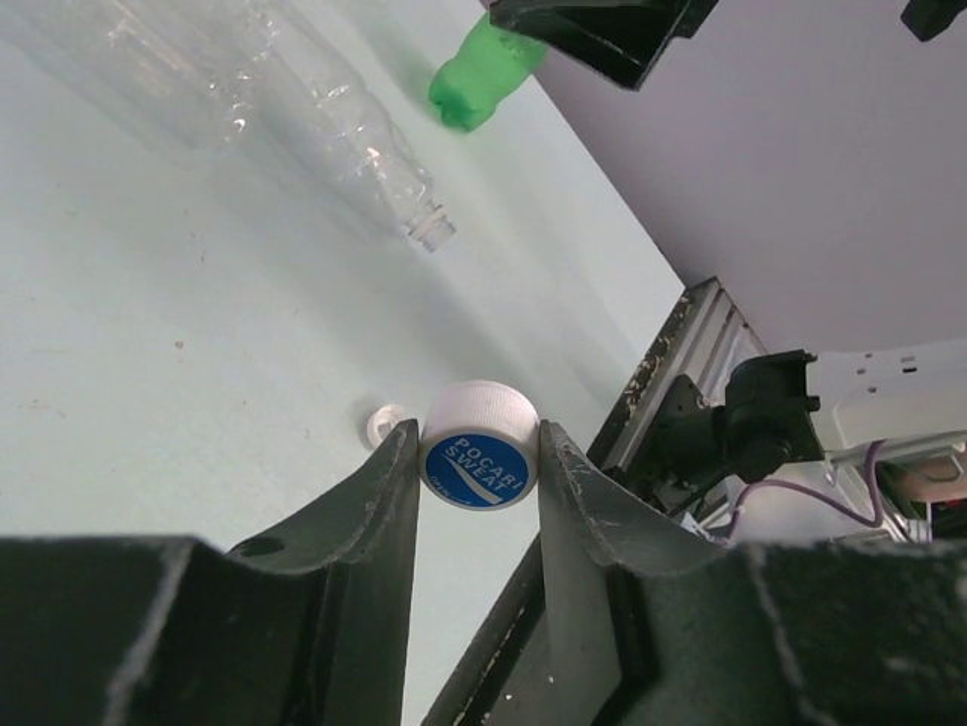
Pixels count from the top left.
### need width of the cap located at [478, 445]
It's about 0.026 meters across.

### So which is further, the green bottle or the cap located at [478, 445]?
The green bottle is more distant.

